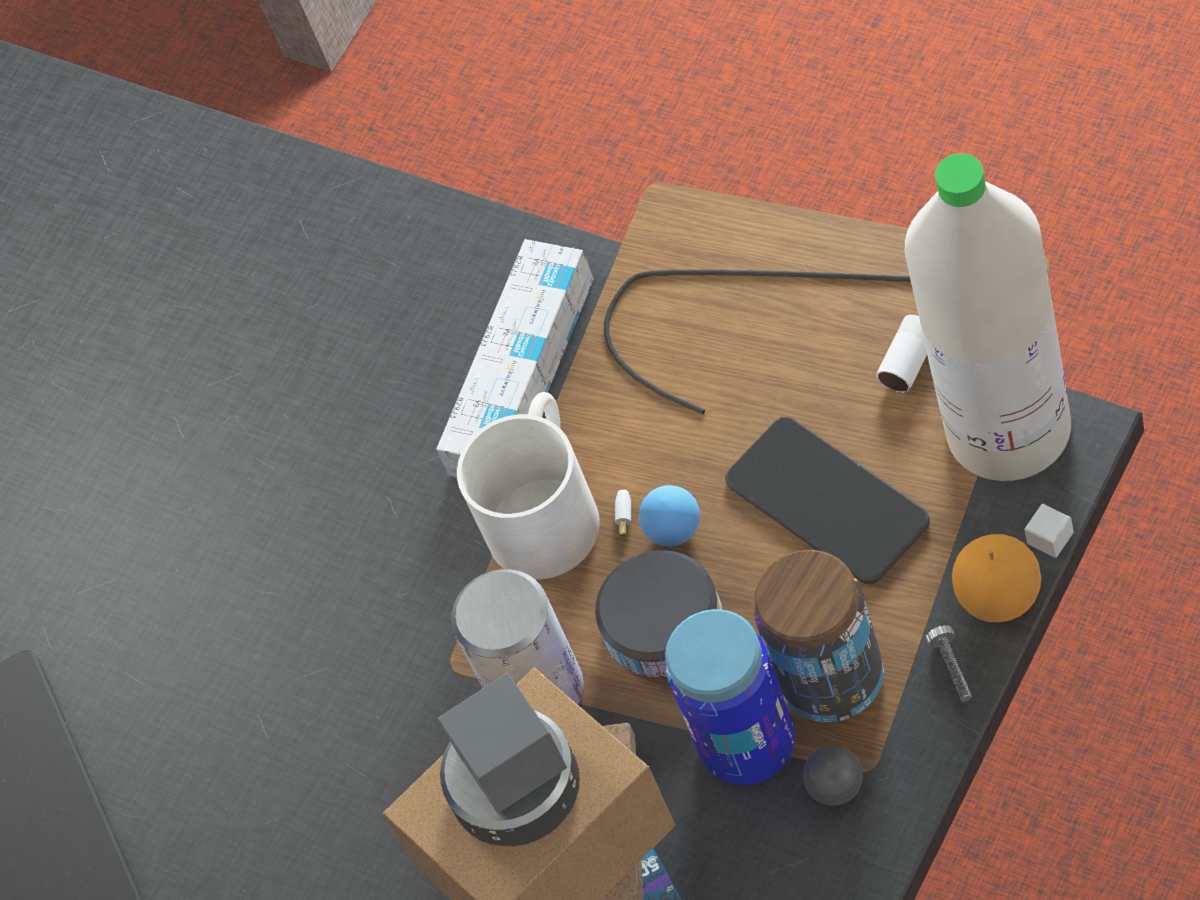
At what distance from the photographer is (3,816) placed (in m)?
2.306

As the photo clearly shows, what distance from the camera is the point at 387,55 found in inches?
139.18

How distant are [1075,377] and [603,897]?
116.0cm

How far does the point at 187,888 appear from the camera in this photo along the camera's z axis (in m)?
2.261

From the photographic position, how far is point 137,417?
247.1 cm

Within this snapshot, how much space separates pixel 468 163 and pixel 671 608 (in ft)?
4.158

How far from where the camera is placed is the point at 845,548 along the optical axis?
2.280 metres

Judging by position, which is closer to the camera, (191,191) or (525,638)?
(525,638)

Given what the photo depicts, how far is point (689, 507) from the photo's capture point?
2292 millimetres

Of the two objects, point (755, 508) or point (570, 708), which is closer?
point (570, 708)

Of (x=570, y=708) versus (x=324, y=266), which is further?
(x=324, y=266)

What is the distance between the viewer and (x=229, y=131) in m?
2.593

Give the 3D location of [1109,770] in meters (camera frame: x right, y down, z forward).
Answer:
(0.456, 0.287, 2.944)

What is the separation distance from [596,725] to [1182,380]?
3.891ft

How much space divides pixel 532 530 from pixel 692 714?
8.27 inches

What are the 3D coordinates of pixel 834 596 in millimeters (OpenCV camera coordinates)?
(152, 95, 2133)

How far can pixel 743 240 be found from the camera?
2.439 metres

